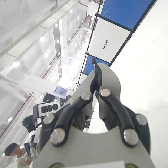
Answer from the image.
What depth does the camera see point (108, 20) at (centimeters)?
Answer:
It's 210.1 cm away.
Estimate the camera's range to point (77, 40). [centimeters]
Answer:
Somewhere near 849.7 cm.
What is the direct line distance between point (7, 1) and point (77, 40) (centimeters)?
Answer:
Roughly 487.4 cm.
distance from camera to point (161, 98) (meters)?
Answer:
Point (161, 98) sits about 0.157 m away.
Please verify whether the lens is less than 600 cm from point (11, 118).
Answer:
No
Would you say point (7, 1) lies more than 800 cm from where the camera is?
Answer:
No
